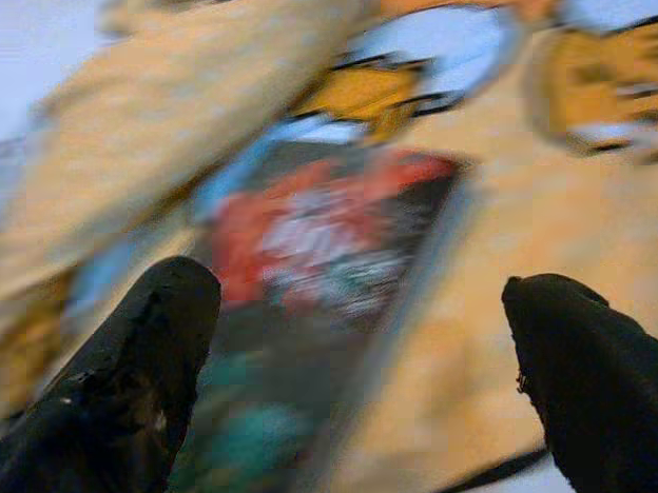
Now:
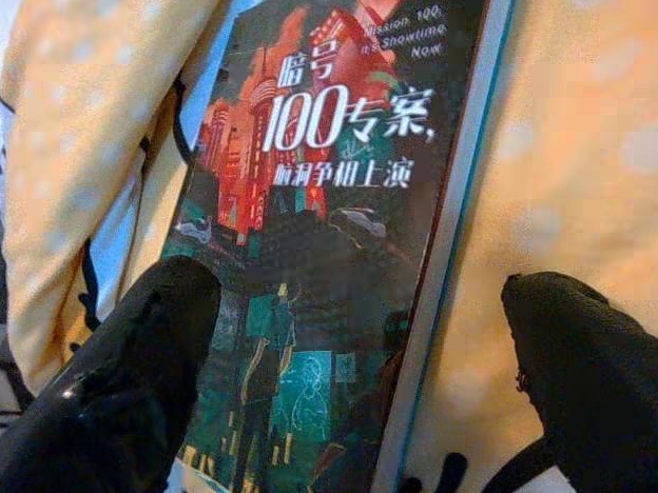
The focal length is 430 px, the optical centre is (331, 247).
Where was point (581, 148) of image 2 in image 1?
[468, 326]
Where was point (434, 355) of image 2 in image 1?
[350, 428]
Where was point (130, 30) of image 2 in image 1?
[192, 120]
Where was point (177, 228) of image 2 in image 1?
hidden
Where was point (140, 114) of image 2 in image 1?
[175, 180]
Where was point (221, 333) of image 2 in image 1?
hidden
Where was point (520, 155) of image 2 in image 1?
[435, 317]
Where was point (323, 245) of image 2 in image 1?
[294, 331]
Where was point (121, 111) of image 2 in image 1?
[162, 173]
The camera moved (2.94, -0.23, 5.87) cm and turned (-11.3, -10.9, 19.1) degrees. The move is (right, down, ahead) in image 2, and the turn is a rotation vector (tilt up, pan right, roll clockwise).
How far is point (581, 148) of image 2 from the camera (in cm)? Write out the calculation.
Same point in image 1: (468, 326)
Lens distortion: small
Corrected for the turn = (468, 326) rotated by (11.3, 10.9, -19.1) degrees = (569, 177)
Disparity in y = 177 - 148 = 29 px
Pixels from centre = 177 - 247 = -70 px
Depth = (focal length * move down - pixels from centre * move ahead) / disparity = (430 * (-0.23) - (-70) * 5.87) / 29 = (-98.9 - (-410.9)) / 29 = 312 / 29 = 10.8 cm
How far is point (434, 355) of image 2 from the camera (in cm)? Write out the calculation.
Same point in image 1: (350, 428)
Lens distortion: small
Corrected for the turn = (350, 428) rotated by (11.3, 10.9, -19.1) degrees = (473, 312)
Disparity in y = 312 - 355 = -43 px
Pixels from centre = 312 - 247 = 65 px
Depth = (focal length * move down - pixels from centre * move ahead) / disparity = (430 * (-0.23) - 65 * 5.87) / (-43) = (-98.9 - 381.55) / (-43) = -480.45 / (-43) = 11.2 cm
